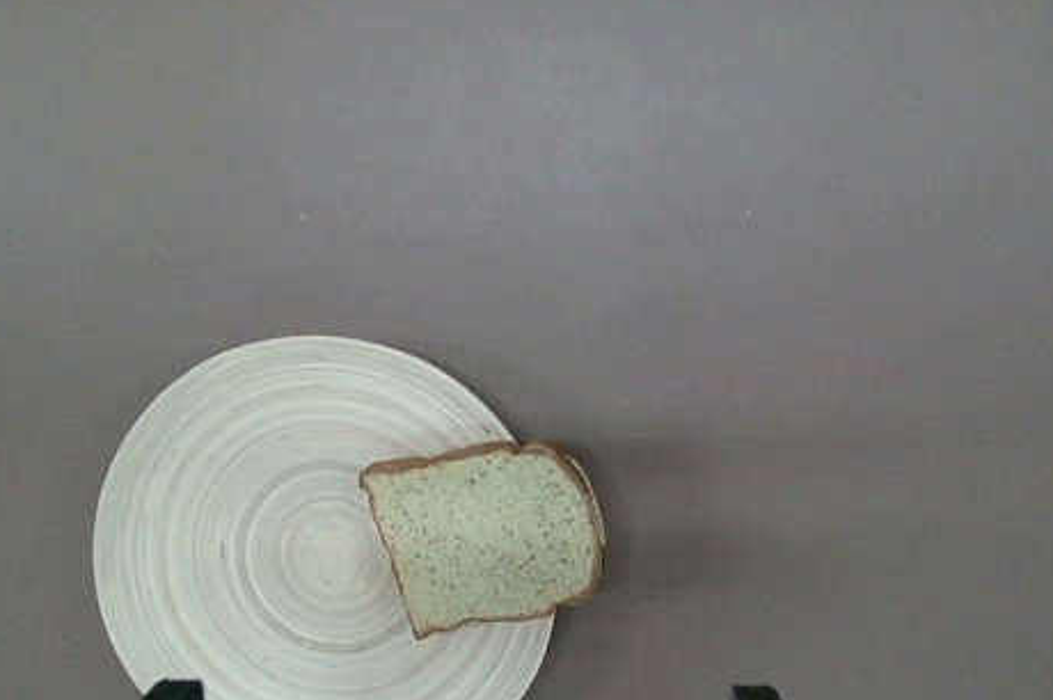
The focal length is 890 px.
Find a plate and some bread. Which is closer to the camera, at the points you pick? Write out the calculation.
Plate: pixel (241, 573), depth: about 59.7 cm
Bread: pixel (491, 527), depth: about 53.7 cm
Depths: 53.7 < 59.7
Closer: bread
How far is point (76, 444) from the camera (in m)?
0.600
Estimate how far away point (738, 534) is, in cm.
58.0
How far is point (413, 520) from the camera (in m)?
0.555
